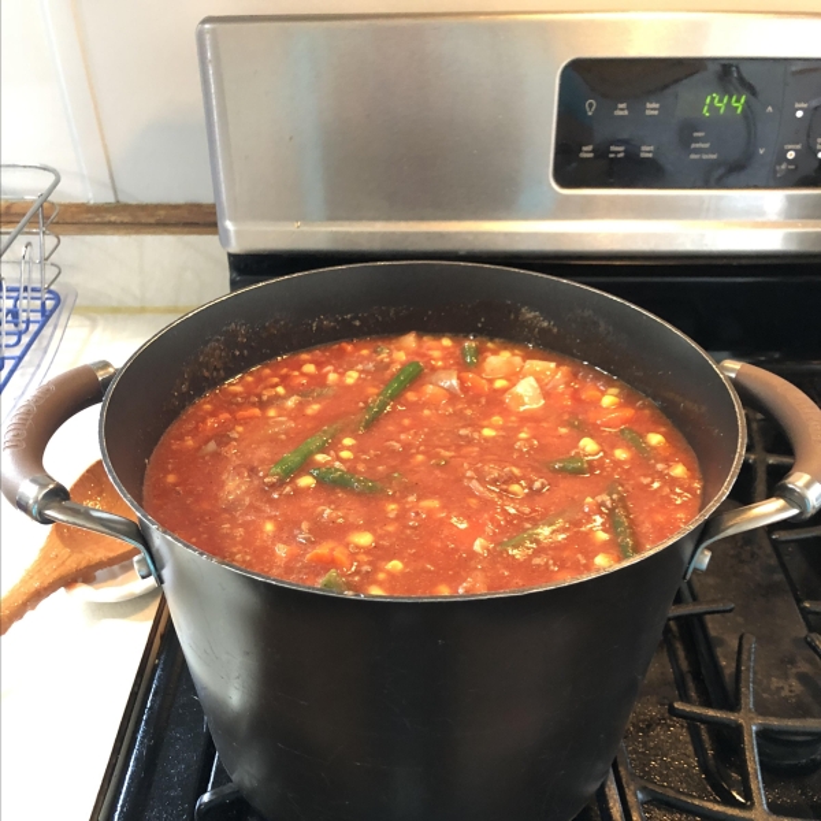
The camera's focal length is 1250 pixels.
1. Check whether the distance from the camera to the pot rim is below 0.22 m. Yes or no?
No.
2. is the oven control panel nearer to camera compared to the spot at pixel (127, 216)
Yes or no?
Yes.
3. Quick check: how far is the pot rim at (437, 600) from the spot at pixel (661, 244)? Report lengths in metres. A rough figure will do. Reply in plain English.
0.36 m or so.
4. Say whether the digital clock display at (710, 104) sits closer to the lens than the spot at pixel (600, 654) does. Yes or no?
No.
5. Need depth of the spot at pixel (125, 47) from the camera. Report lengths in metres. A rough figure will do. Reply in plain English.
The camera is 0.85 m from the spot at pixel (125, 47).
6. Is the spot at pixel (661, 244) less than 0.4 m away from where the picture was taken? Yes or no?
No.
